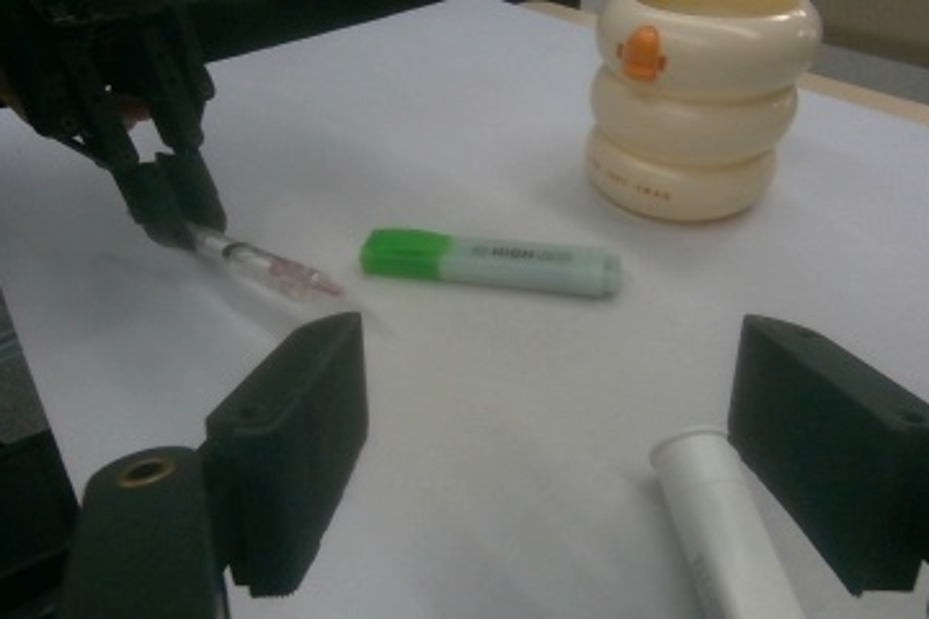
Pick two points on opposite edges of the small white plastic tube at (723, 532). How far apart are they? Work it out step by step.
True span ≈ 2.3 cm
Edges: (684, 549), (760, 518)
Span in pixels = √((760 - 684)² + (549 - 518)²) = 82 px
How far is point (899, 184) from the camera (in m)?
0.33
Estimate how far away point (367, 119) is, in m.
0.40
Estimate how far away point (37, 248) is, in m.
0.29
